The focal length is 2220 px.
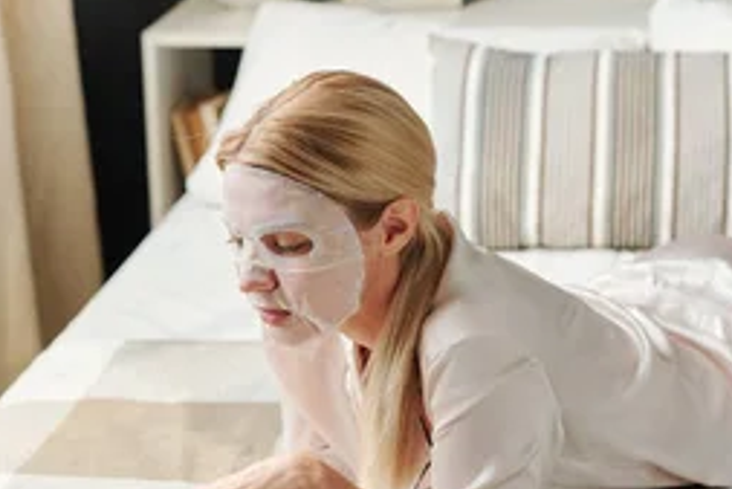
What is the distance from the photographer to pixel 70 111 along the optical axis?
3.65 m

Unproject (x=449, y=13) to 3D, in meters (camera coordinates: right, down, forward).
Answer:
(0.14, -0.38, 3.64)

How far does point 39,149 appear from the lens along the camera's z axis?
3664mm

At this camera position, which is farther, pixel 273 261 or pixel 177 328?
pixel 177 328

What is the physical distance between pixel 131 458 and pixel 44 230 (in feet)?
4.57

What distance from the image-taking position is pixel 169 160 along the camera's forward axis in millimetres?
3619

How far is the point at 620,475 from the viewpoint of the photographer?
2.23 m

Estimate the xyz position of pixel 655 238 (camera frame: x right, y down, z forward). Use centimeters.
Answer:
(39, -1, 299)

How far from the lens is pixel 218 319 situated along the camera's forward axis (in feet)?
9.28

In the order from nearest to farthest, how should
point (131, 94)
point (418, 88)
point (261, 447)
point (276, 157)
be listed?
point (276, 157) → point (261, 447) → point (418, 88) → point (131, 94)

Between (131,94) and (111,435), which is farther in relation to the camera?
(131,94)

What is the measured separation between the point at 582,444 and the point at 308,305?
13.7 inches

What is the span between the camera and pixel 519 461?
1.99 m

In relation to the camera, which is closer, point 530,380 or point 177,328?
point 530,380

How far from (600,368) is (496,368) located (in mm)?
216

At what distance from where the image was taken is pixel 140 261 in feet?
10.1

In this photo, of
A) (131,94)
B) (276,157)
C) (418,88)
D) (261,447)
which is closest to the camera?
(276,157)

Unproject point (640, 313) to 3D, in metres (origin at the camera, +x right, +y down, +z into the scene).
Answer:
(0.30, 0.08, 2.40)

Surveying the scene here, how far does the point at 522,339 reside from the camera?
2089 mm

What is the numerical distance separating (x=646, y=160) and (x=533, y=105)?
176 mm

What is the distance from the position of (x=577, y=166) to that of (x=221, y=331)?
0.56 m

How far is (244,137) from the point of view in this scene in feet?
6.59

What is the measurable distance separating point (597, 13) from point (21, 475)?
1.59 meters
